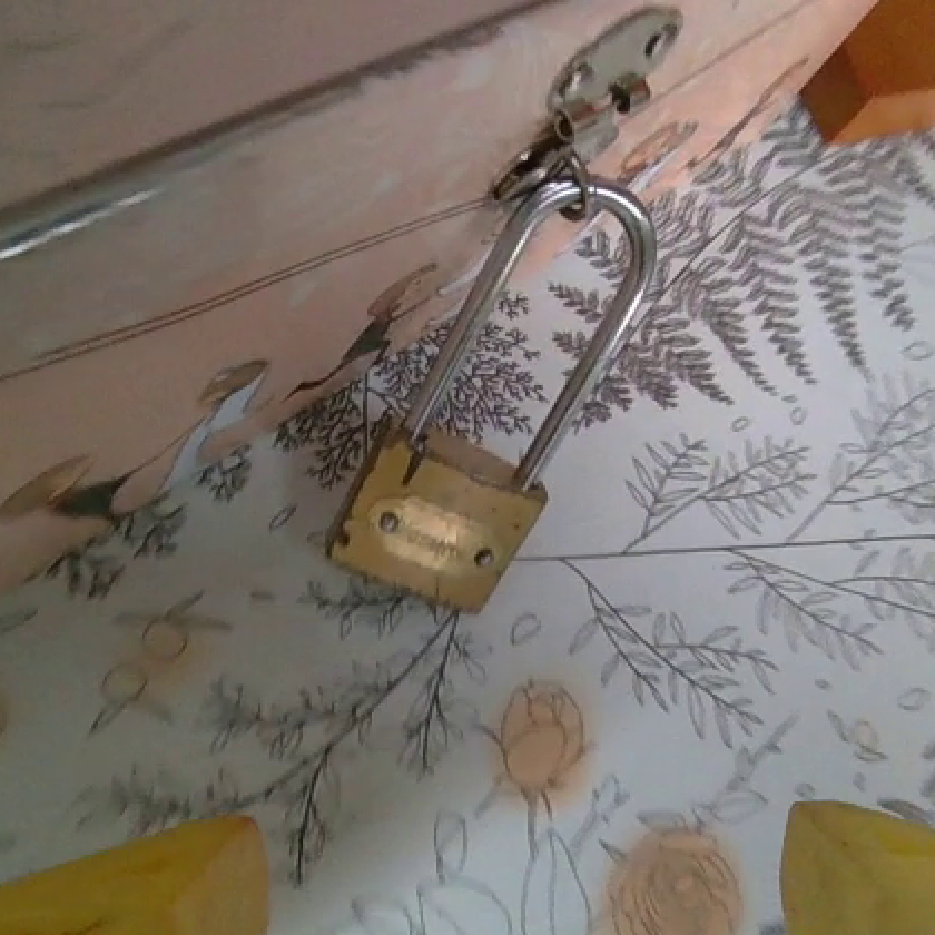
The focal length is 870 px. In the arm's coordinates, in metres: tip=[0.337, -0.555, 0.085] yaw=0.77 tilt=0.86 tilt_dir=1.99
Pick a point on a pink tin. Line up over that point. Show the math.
Pink tin: pixel (56, 312)
Spot straight below the gripper: (398, 851)
Offset right in the picture ≈ -0.050 m
Offset up in the picture ≈ 0.046 m
Picture right, in the arm's axes = (cos(yaw), sin(yaw)) = (cos(0.77), sin(0.77)) = (0.718, 0.696)
Picture up, in the arm's axes = (-sin(yaw), cos(yaw)) = (-0.696, 0.718)
Move = offset right · picture right + offset up · picture up = -0.050 · (0.718, 0.696) + 0.046 · (-0.696, 0.718) = (-0.068, -0.002) m
Target = tip + move = (0.337, -0.555) + (-0.068, -0.002) = (0.269, -0.557) m
Distance to move = √((-0.068)² + (-0.002)²) = 0.068 m
Lined up before moving (within 0.02 m)? 0.068 ≥ 0.02, so no
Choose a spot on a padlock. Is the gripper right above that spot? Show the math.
Padlock: pixel (439, 533)
Spot straight below the gripper: (398, 851)
Offset right in the picture ≈ 0.001 m
Offset up in the picture ≈ 0.050 m
Picture right, in the arm's axes = (cos(yaw), sin(yaw)) = (cos(0.77), sin(0.77)) = (0.718, 0.696)
Picture up, in the arm's axes = (-sin(yaw), cos(yaw)) = (-0.696, 0.718)
Move = offset right · picture right + offset up · picture up = 0.001 · (0.718, 0.696) + 0.050 · (-0.696, 0.718) = (-0.034, 0.037) m
Target = tip + move = (0.337, -0.555) + (-0.034, 0.037) = (0.303, -0.518) m
Distance to move = √((-0.034)² + 0.037²) = 0.050 m
Lined up (within 0.02 m)? 0.050 ≥ 0.02, so no
